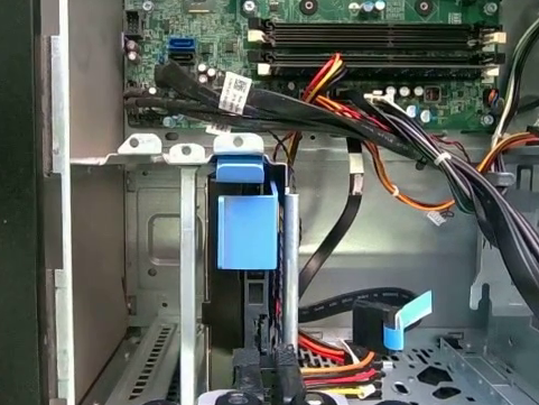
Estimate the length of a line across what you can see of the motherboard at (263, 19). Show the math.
Physical size ≈ 24.2 cm
Endpoints: (126, 19), (499, 19)
Size in pixels = 499 - 126 = 373 px
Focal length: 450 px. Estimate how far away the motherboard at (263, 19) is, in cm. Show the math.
Depth = focal length · physical size / size in pixels = 450 · 24.2 / 373 = 29.2 cm
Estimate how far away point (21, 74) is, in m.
0.137
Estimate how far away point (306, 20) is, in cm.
28.9
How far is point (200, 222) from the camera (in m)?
0.164
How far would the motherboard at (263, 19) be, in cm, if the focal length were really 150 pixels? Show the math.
Depth = focal length · physical size / size in pixels = 150 · 24.2 / 373 = 9.7 cm
